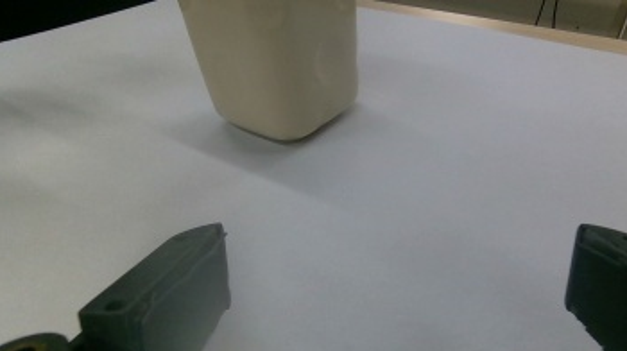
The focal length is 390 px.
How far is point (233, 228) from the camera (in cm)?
19.2
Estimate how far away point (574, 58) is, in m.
0.32
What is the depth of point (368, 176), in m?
0.22
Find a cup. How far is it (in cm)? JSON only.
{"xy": [274, 61], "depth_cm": 20.4}
